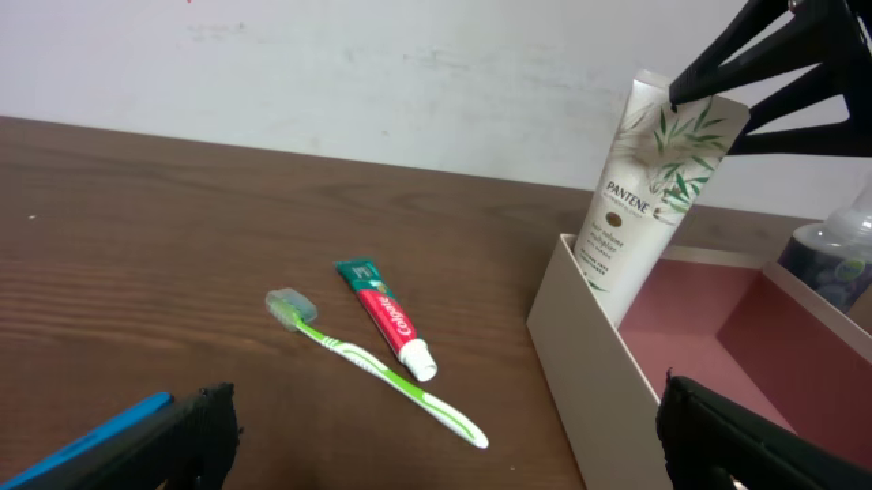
If a vertical crop line were drawn between the toothpaste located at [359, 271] and the tube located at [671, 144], which side, right or left, should you keep to retain the toothpaste?
(1) right
(2) left
-> 2
If I want to set a napkin beside the tube on the side away from the toothpaste, which side of the tube is that in the image, left or right?
(1) left
(2) right
-> 2
In a depth image where larger numbers mean farther from the camera, which would have the larger value, the toothpaste or the tube?
(1) the tube
(2) the toothpaste
-> 2
